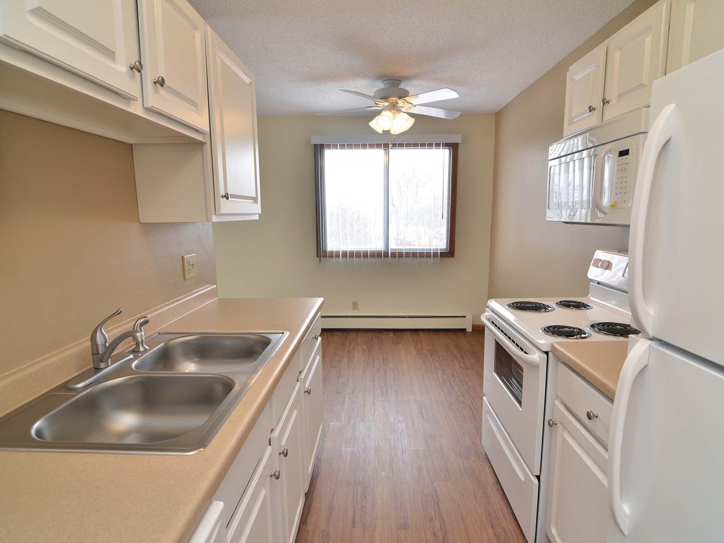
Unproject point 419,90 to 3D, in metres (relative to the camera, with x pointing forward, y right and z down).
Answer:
(3.47, 0.51, -1.59)

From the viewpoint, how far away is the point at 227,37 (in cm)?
246

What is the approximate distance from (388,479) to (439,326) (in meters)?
2.65

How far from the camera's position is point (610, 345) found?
1453mm

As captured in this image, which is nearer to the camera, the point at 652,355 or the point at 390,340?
the point at 652,355

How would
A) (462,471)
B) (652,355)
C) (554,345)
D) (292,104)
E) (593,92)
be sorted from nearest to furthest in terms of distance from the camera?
(652,355)
(554,345)
(593,92)
(462,471)
(292,104)

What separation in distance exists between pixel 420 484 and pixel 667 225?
6.01 feet

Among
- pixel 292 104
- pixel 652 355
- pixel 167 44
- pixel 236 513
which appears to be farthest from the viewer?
pixel 292 104

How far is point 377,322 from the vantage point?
4.68m

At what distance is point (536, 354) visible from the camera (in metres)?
1.55

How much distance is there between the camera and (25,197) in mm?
1112

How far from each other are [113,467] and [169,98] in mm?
1032

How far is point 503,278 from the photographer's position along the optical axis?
4.09 meters

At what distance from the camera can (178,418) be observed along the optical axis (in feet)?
4.09

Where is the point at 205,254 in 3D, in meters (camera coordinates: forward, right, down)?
(2.25, -0.87, -0.09)

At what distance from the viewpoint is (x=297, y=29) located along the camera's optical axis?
2.34 meters

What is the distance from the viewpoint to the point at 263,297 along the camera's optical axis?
4.71 metres

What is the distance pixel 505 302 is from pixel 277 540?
5.15 ft

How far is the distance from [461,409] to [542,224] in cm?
161

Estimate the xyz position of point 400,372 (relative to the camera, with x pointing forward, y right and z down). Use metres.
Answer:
(3.52, 0.35, 0.90)

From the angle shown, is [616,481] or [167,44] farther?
[167,44]

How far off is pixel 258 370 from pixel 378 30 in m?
2.10
